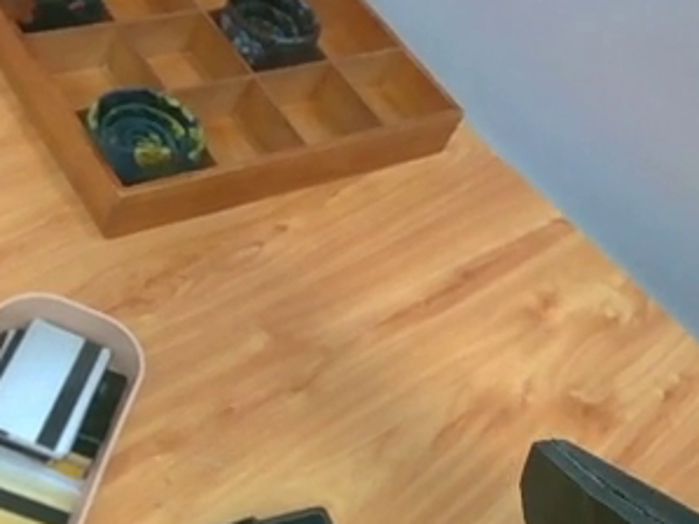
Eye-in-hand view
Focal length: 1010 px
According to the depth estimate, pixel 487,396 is 765 mm from the camera.
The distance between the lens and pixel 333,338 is 745 mm.
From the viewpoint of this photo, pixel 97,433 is 598 mm away.
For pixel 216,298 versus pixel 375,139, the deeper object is pixel 375,139.
